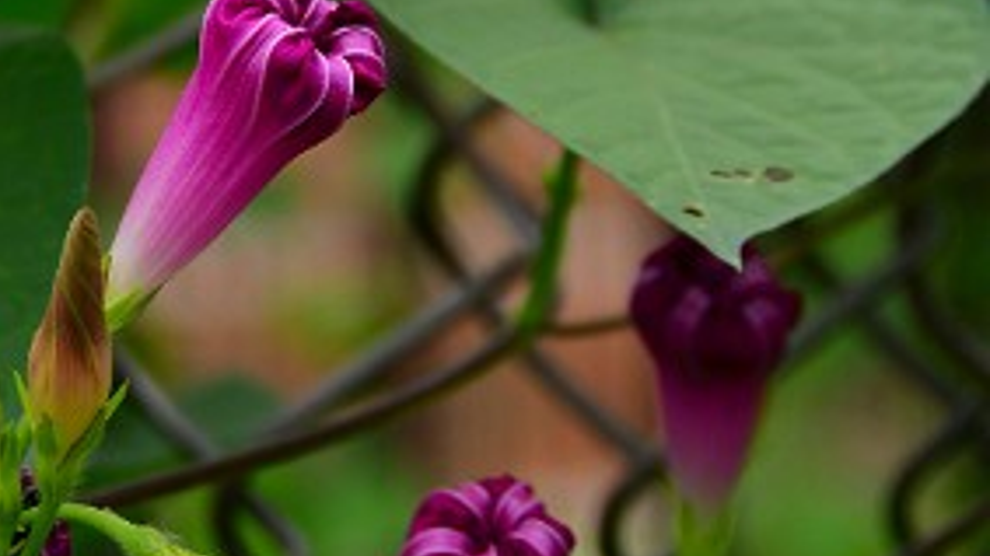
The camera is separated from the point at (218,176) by forty-two centimetres.
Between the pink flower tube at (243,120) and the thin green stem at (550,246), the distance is eight centimetres.
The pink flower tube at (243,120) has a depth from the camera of forty-two centimetres.
